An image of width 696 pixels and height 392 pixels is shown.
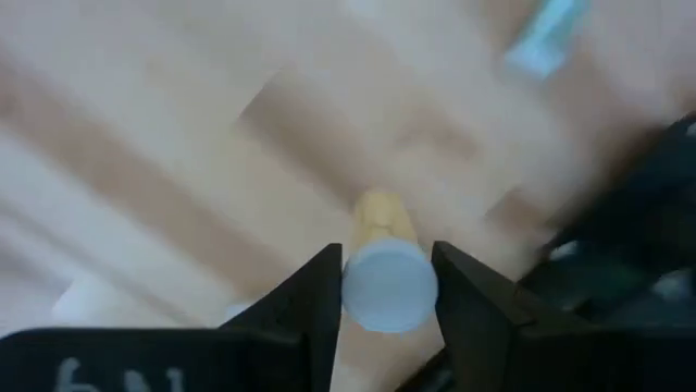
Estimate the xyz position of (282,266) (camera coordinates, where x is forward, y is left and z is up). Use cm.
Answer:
(23.4, 4.7, -4.6)

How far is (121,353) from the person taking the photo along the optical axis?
3.6 centimetres

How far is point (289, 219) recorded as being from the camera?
0.22 m

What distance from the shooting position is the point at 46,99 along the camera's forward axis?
0.19m

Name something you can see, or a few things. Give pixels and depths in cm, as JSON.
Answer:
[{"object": "white-capped orange bottle", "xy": [383, 261], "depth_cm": 8.9}]

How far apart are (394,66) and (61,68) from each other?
0.575 feet

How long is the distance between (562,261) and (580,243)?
0.64 inches

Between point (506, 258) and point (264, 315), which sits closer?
point (264, 315)

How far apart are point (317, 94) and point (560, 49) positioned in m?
0.14

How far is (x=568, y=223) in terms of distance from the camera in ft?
0.80

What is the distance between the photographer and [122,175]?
20.4 cm

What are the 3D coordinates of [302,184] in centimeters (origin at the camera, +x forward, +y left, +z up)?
(21.7, 3.1, 0.8)

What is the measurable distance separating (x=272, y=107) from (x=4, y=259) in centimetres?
18.8

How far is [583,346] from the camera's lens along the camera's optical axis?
0.04 meters

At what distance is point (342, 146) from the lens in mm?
211

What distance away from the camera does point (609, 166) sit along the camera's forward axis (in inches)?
9.17

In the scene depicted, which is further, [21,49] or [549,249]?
[549,249]
